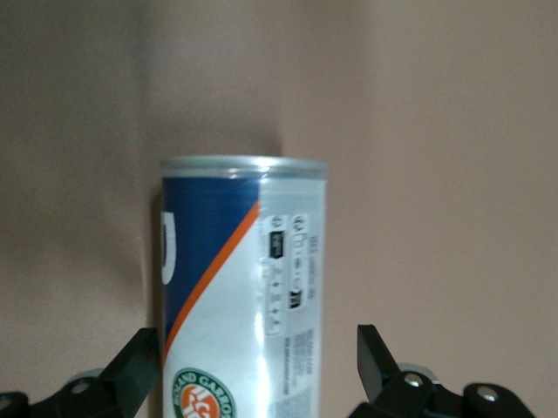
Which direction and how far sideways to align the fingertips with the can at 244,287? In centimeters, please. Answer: left by 0.3
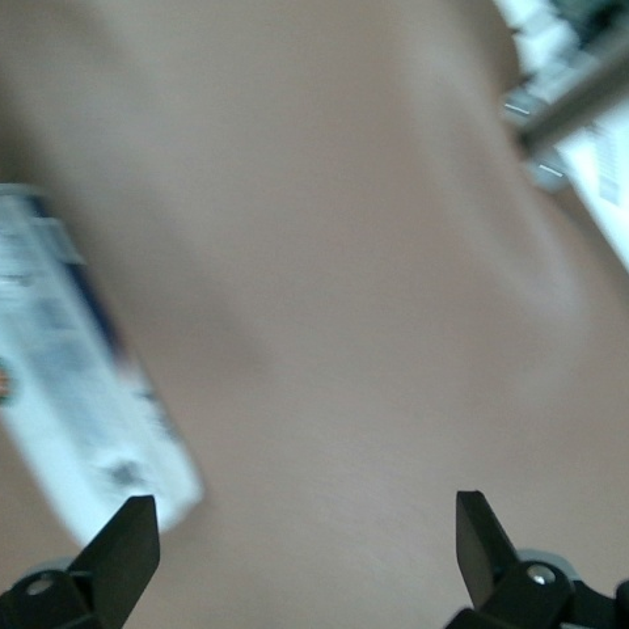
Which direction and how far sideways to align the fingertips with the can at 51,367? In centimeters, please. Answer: left by 15.0
